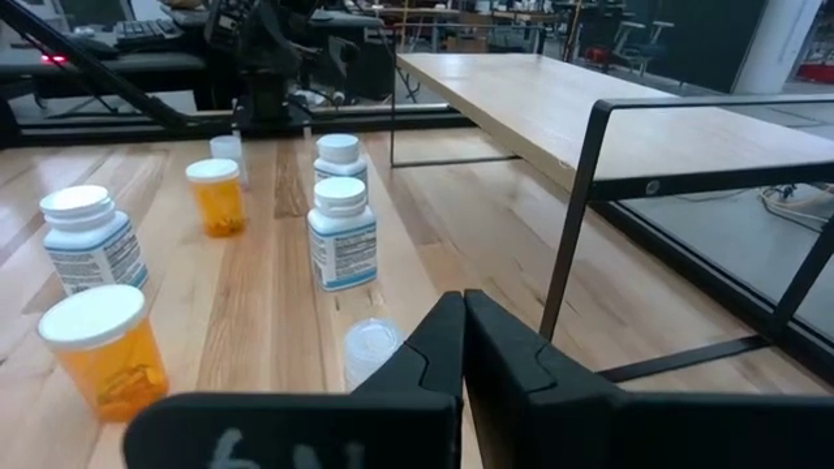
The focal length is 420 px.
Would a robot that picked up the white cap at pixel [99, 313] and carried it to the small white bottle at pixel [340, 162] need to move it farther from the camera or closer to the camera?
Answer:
Farther.
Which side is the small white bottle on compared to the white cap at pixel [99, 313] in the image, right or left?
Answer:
Right.
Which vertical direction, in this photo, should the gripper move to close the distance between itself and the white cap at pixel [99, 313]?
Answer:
Down.
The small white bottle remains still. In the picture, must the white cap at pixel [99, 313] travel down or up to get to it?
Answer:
Up.
